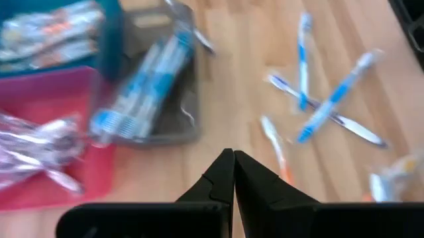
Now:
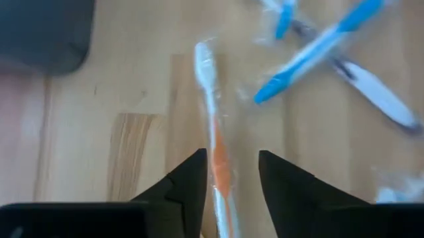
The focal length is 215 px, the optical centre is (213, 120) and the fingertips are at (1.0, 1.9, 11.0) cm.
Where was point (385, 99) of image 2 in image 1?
[362, 131]
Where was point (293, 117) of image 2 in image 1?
[319, 148]
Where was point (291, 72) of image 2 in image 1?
[313, 126]
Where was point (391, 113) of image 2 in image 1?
[367, 138]
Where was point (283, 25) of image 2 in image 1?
[303, 103]
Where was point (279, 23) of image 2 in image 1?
[301, 103]
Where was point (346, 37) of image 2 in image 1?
[335, 104]
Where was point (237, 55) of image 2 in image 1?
[282, 120]
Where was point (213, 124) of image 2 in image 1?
[281, 157]
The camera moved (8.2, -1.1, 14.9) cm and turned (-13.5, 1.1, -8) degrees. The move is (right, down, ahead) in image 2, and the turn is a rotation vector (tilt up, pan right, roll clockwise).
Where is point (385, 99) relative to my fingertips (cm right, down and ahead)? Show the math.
Match in image 1: (362, 131)
Lens distortion: small
Without the rotation = (362, 131) rotated by (13.5, -1.1, 8) degrees = (357, 101)
Disparity in x = 357 - 385 = -28 px
Pixels from centre = 357 - 213 = 144 px
Depth = (focal length × move right - pixels from centre × move ahead) / disparity = (215 × 8.2 - 144 × 14.9) / (-28) = (1763 - 2145.6) / (-28) = -382.6 / (-28) = 13.7 cm
Right of the camera ≈ 11.1 cm
Down from the camera ≈ -1.4 cm
From the fingertips = (right, down, depth) - fingertips = (11.1, -1.4, 13.7) - (1.0, 1.9, 11.0) = (10.1, -3.3, 2.7) cm
Between the fingers? no
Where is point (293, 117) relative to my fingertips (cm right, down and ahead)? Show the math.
Match in image 1: (319, 148)
Lens distortion: small
Without the rotation = (319, 148) rotated by (13.5, -1.1, 8) degrees = (312, 111)
Disparity in x = 312 - 293 = 19 px
Pixels from centre = 312 - 213 = 99 px
Depth = (focal length × move right - pixels from centre × move ahead) / disparity = (215 × 8.2 - 99 × 14.9) / 19 = (1763 - 1475.1) / 19 = 287.9 / 19 = 15.2 cm
Right of the camera = (x - centre x) × depth / focal length = (293 - 213) × 15.2 / 215 = 5.7 cm
Down from the camera = (y - centre y) × depth / focal length = (117 - 120) × 15.2 / 215 = -0.2 cm
From the fingertips = (right, down, depth) - fingertips = (5.7, -0.2, 15.2) - (1.0, 1.9, 11.0) = (4.7, -2.1, 4.2) cm
Between the fingers? no
